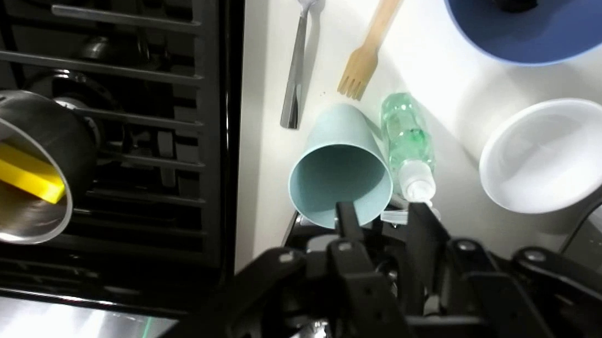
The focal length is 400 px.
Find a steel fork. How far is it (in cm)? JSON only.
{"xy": [297, 72], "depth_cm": 41.8}
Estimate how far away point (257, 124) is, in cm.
46.2
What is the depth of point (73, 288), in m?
0.594
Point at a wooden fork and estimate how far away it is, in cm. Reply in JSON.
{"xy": [362, 65], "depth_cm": 41.5}
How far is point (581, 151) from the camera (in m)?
0.435
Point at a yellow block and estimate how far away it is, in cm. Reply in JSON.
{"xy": [22, 171], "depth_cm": 43.6}
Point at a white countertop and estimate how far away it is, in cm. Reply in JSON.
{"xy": [266, 163], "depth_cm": 49.0}
